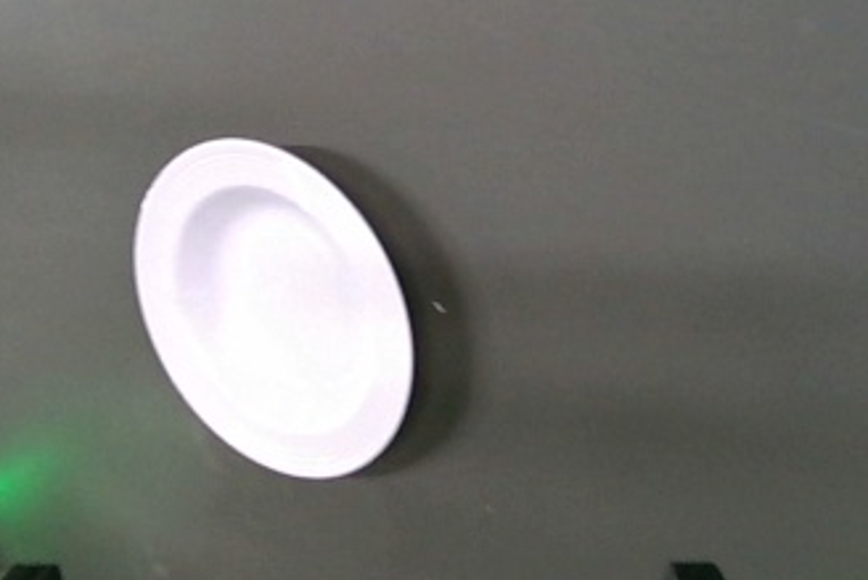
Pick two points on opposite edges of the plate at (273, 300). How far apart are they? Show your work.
True span ≈ 22.0 cm
Opposite edges: (193, 147), (354, 469)
Span in the image = √((354 - 193)² + (469 - 147)²) = 360 px
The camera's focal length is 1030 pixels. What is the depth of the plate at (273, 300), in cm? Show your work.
Depth = focal length · true span / span in the image = 1030 · 22.0 / 360 = 62.9 cm
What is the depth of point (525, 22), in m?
0.51
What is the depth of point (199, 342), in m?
0.69
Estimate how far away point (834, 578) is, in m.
0.51
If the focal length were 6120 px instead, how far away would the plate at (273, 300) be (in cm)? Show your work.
Depth = focal length · true span / span in the image = 6120 · 22.0 / 360 = 374.0 cm
